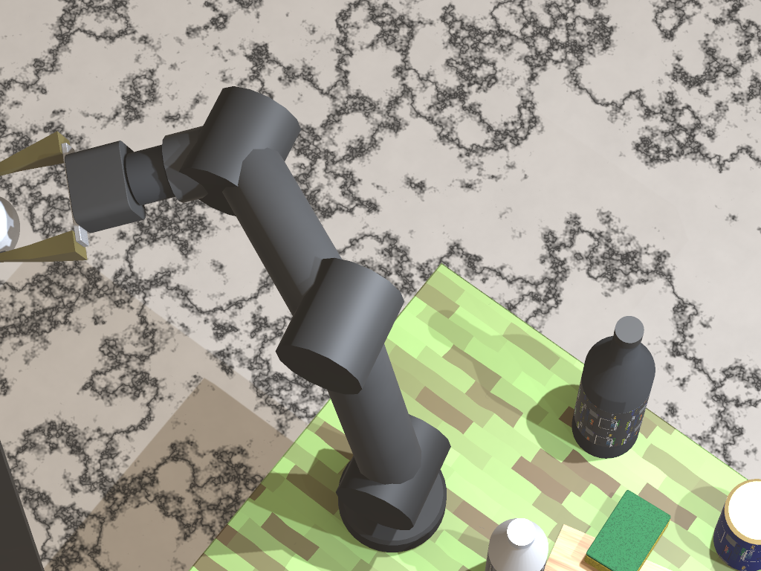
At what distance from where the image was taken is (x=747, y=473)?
13.892 feet

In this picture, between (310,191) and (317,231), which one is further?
(310,191)

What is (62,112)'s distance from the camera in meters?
4.441

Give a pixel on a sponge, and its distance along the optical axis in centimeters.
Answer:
(627, 535), 318.1 centimeters

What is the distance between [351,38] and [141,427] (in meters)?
0.707

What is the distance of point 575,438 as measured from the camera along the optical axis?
3.253 meters

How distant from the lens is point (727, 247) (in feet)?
14.331

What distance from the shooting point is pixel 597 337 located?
14.146 ft

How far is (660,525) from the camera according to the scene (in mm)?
3186

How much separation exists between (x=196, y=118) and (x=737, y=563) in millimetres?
1534

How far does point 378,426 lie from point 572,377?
0.415m

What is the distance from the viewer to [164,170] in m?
2.916

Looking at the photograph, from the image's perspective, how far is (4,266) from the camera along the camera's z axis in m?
4.344

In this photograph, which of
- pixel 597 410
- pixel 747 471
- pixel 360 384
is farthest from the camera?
pixel 747 471

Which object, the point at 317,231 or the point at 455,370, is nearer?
the point at 317,231

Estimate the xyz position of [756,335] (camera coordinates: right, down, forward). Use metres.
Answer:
(0.559, 0.075, 4.315)

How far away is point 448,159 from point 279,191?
1579mm

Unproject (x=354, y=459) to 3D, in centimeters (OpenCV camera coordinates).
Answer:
(-2.7, 18.6, 310.2)
